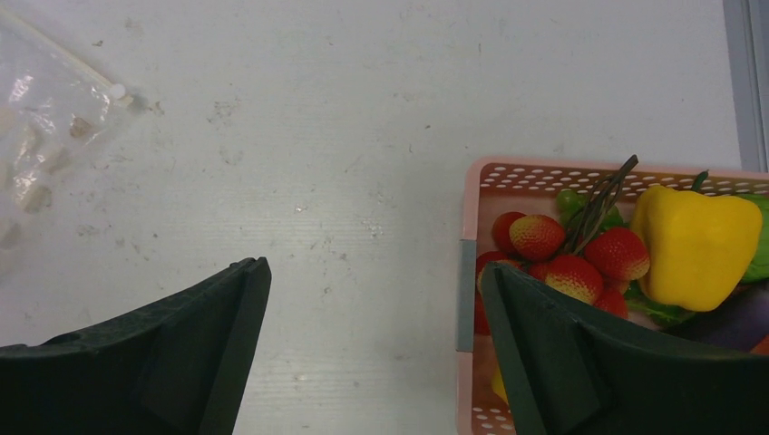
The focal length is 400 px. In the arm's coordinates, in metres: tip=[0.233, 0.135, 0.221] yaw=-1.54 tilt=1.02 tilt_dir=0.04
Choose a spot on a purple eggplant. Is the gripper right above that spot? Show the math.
Purple eggplant: pixel (733, 328)
Going straight down, the gripper lands at: (379, 270)
Gap right in the picture ≈ 0.272 m
Gap up in the picture ≈ -0.043 m
Picture right, in the arm's axes = (cos(yaw), sin(yaw)) = (cos(-1.54), sin(-1.54)) = (0.031, -1.000)
Picture up, in the arm's axes = (-sin(yaw), cos(yaw)) = (1.000, 0.031)
Move = gap right × picture right + gap up × picture up = 0.272 × (0.031, -1.000) + (-0.043) × (1.000, 0.031) = (-0.035, -0.273) m
Target = tip + move = (0.233, 0.135) + (-0.035, -0.273) = (0.198, -0.138) m
Length of the move = √((-0.035)² + (-0.273)²) = 0.275 m
Lined up (within 0.02 m)? 0.275 ≥ 0.02, so no
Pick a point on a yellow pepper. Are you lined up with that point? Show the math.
Yellow pepper: pixel (697, 230)
Going straight down, the gripper lands at: (379, 270)
Gap right in the picture ≈ 0.215 m
Gap up in the picture ≈ 0.026 m
Picture right, in the arm's axes = (cos(yaw), sin(yaw)) = (cos(-1.54), sin(-1.54)) = (0.031, -1.000)
Picture up, in the arm's axes = (-sin(yaw), cos(yaw)) = (1.000, 0.031)
Move = gap right × picture right + gap up × picture up = 0.215 × (0.031, -1.000) + 0.026 × (1.000, 0.031) = (0.033, -0.214) m
Target = tip + move = (0.233, 0.135) + (0.033, -0.214) = (0.266, -0.079) m
Length of the move = √(0.033² + (-0.214)²) = 0.217 m
Lined up (within 0.02 m)? 0.217 ≥ 0.02, so no
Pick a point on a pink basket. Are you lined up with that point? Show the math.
Pink basket: pixel (511, 183)
Going straight down, the gripper lands at: (379, 270)
Gap right in the picture ≈ 0.115 m
Gap up in the picture ≈ 0.076 m
Picture right, in the arm's axes = (cos(yaw), sin(yaw)) = (cos(-1.54), sin(-1.54)) = (0.031, -1.000)
Picture up, in the arm's axes = (-sin(yaw), cos(yaw)) = (1.000, 0.031)
Move = gap right × picture right + gap up × picture up = 0.115 × (0.031, -1.000) + 0.076 × (1.000, 0.031) = (0.080, -0.113) m
Target = tip + move = (0.233, 0.135) + (0.080, -0.113) = (0.313, 0.022) m
Length of the move = √(0.080² + (-0.113)²) = 0.138 m
Lined up (within 0.02 m)? 0.138 ≥ 0.02, so no
